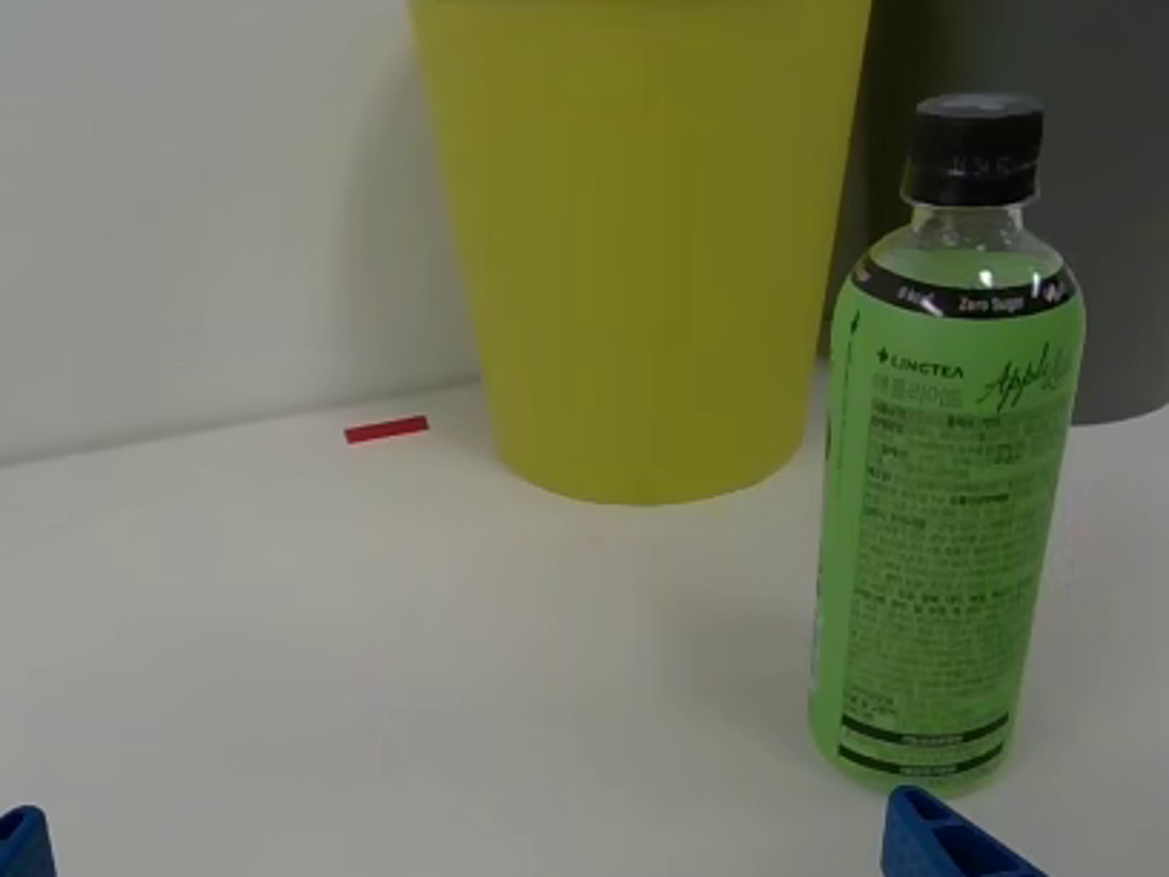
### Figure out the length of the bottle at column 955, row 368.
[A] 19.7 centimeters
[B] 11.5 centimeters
[A] 19.7 centimeters

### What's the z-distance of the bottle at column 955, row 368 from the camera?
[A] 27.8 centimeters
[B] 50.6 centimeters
[A] 27.8 centimeters

